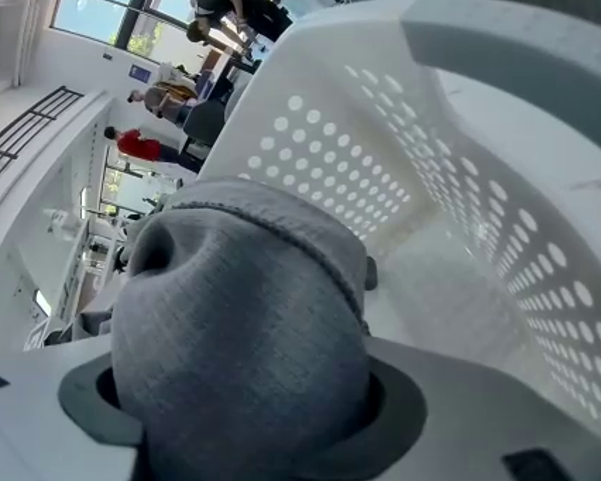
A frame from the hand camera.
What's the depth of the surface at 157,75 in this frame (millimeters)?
2950

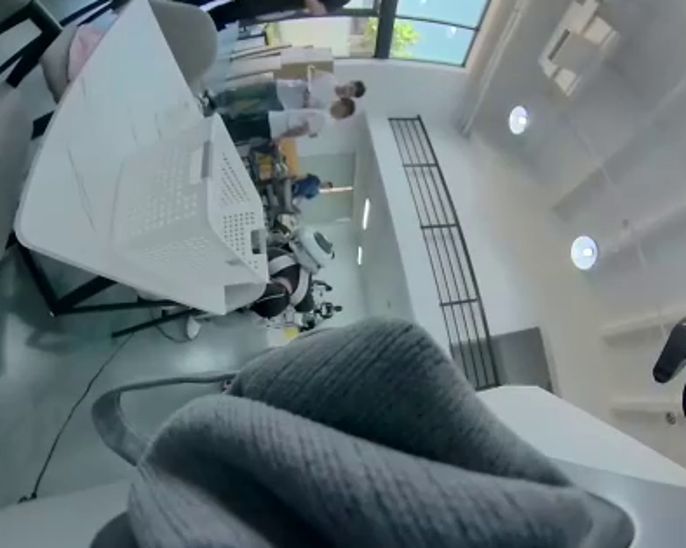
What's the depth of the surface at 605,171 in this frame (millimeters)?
3405

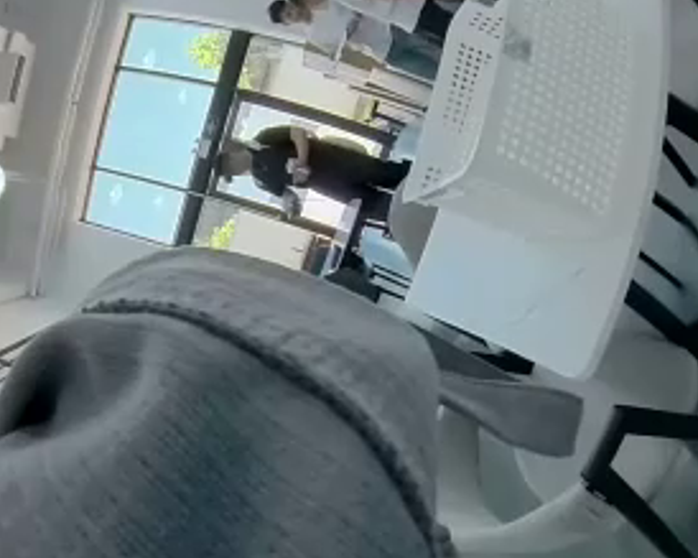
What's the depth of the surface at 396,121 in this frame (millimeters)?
5523

